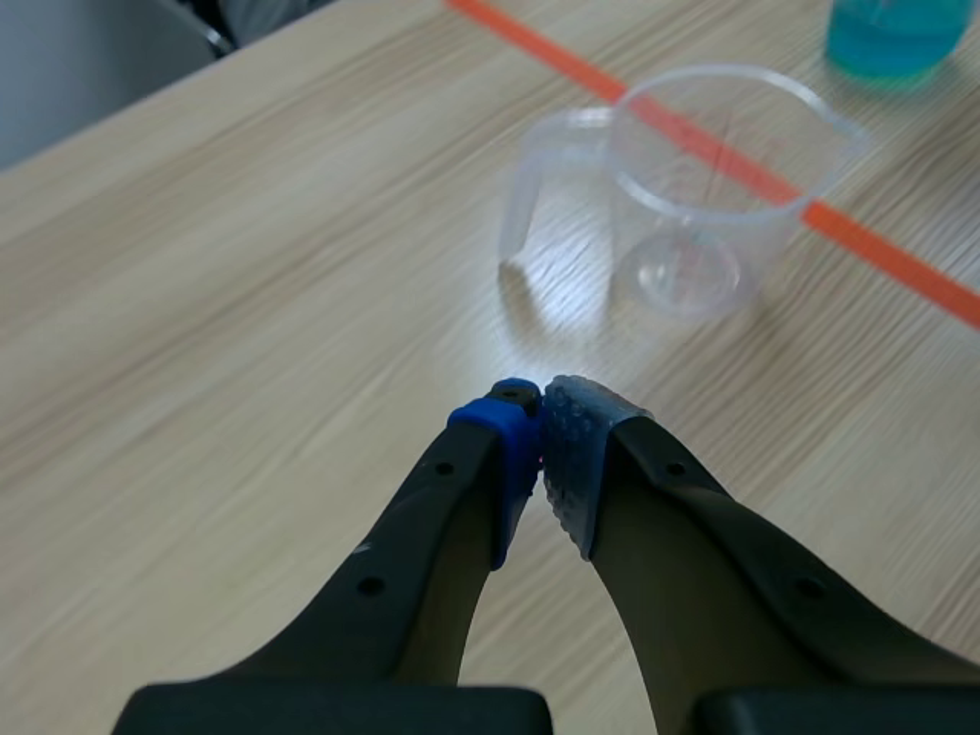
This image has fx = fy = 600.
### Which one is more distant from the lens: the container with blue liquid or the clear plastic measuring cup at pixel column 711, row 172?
container with blue liquid

